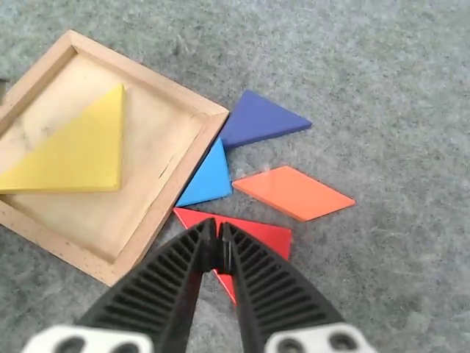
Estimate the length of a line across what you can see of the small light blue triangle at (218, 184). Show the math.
Real span ≈ 2.4 cm
Edges: (196, 170), (231, 192)
Span in pixels = √((231 - 196)² + (192 - 170)²) = 41 px
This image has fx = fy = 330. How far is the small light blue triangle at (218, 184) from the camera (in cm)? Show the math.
Depth = focal length × real span / span in pixels = 330 × 2.4 / 41 = 19.3 cm
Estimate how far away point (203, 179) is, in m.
0.192
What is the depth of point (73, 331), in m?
0.074
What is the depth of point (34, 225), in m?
0.179
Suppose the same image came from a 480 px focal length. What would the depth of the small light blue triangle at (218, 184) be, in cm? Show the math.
Depth = focal length × real span / span in pixels = 480 × 2.4 / 41 = 28.1 cm
